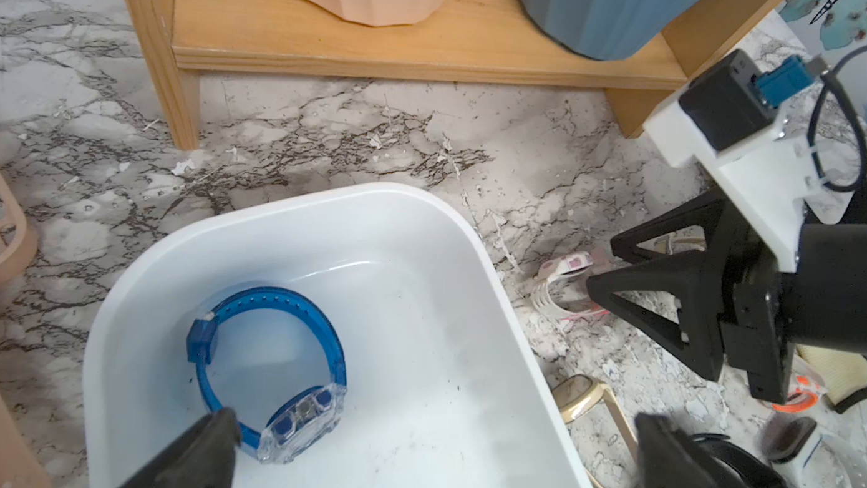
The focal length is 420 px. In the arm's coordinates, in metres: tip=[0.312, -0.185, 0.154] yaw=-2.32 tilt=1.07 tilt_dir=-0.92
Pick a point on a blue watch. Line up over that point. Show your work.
Blue watch: pixel (304, 419)
Going straight down, the gripper lands at: (348, 462)
Offset right in the image ≈ -0.025 m
Offset up in the image ≈ 0.012 m
Image right, in the arm's axes = (cos(yaw), sin(yaw)) = (cos(-2.32), sin(-2.32)) = (-0.681, -0.732)
Image up, in the arm's axes = (-sin(yaw), cos(yaw)) = (0.732, -0.681)
Move = offset right × image right + offset up × image up = -0.025 × (-0.681, -0.732) + 0.012 × (0.732, -0.681) = (0.026, 0.010) m
Target = tip + move = (0.312, -0.185) + (0.026, 0.010) = (0.338, -0.175) m
Length of the move = √(0.026² + 0.010²) = 0.028 m
Lined up to begin with (within 0.02 m)? 0.028 ≥ 0.02, so no
